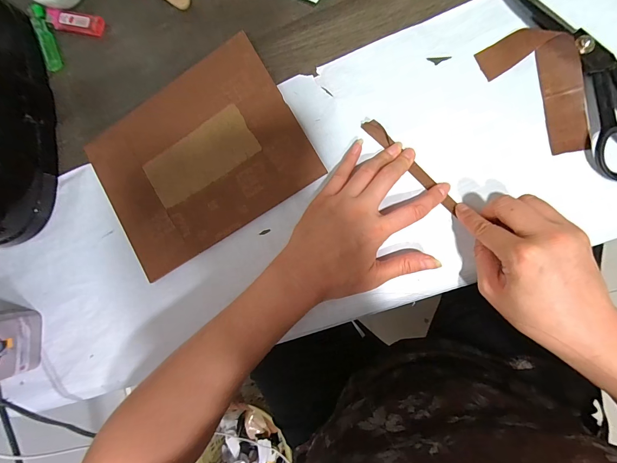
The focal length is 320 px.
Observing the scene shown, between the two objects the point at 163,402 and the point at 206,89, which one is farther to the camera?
the point at 206,89

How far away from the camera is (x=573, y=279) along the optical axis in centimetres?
22.3

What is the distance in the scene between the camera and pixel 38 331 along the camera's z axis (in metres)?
0.389

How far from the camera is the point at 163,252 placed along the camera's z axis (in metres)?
0.365

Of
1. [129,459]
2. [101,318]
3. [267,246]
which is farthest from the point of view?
[101,318]

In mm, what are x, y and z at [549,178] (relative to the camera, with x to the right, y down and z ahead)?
(223, -48, 294)

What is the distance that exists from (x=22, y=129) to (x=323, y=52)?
0.348m

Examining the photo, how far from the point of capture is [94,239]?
38.1 centimetres

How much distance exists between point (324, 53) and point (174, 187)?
219 millimetres

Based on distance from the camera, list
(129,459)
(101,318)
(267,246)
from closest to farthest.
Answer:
(129,459) < (267,246) < (101,318)

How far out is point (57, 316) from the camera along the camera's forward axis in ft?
1.294

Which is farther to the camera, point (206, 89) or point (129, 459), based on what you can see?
point (206, 89)

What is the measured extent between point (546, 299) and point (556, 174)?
135 millimetres

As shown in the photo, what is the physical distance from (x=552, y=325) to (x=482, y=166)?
0.156 meters

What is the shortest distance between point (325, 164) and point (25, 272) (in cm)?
39.1

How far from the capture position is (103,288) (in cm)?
38.1

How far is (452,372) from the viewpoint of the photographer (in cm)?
35.6

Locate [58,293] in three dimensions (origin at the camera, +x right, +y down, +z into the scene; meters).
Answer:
(-0.301, 0.075, 0.391)

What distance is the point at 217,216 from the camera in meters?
0.354

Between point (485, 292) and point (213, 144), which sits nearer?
point (485, 292)

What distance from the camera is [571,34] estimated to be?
0.285 meters

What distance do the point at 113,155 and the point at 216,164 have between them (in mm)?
130

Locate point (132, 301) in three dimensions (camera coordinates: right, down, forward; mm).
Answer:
(-203, 81, 374)
